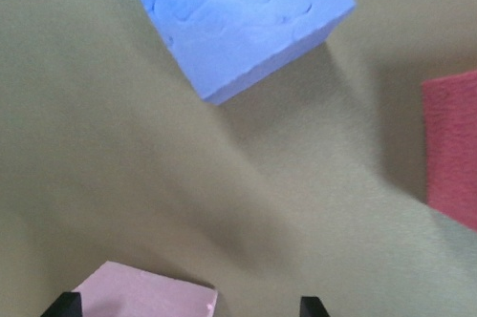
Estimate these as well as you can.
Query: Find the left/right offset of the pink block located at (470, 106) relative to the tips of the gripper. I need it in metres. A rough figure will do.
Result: Right 0.10 metres
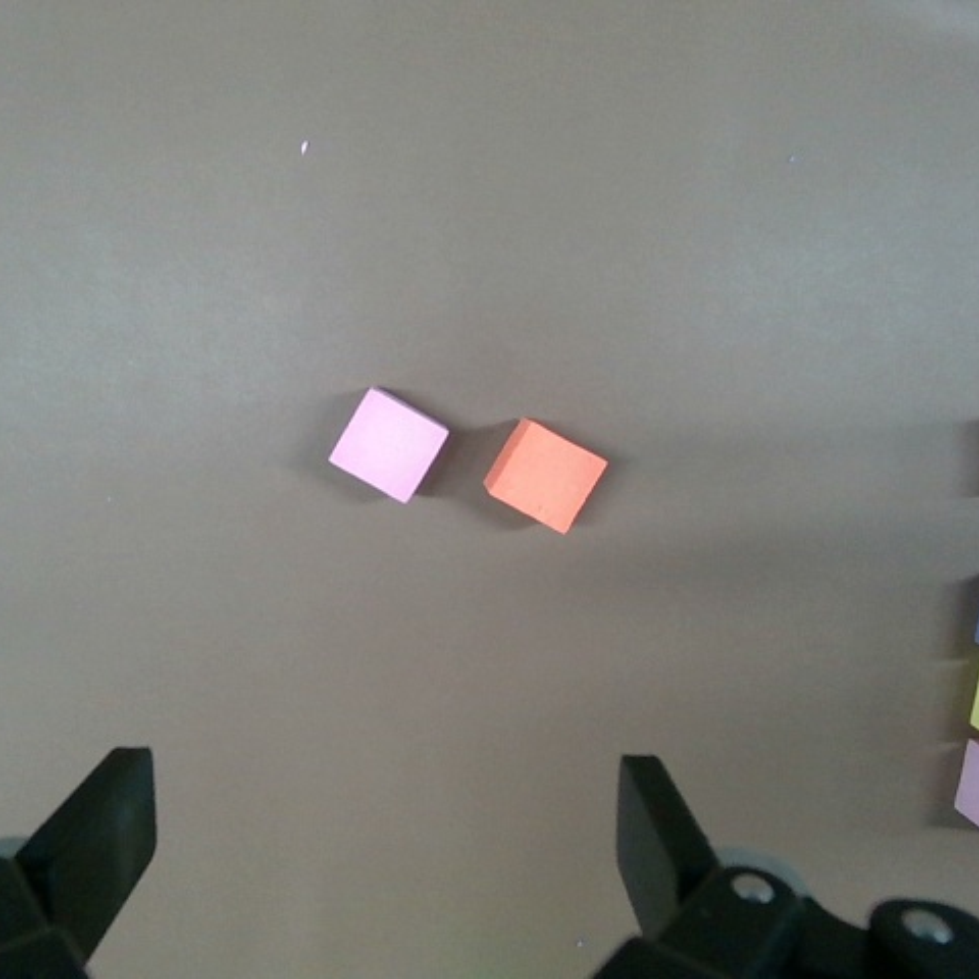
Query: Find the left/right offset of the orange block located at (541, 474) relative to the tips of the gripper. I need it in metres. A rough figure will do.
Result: Right 0.08 metres
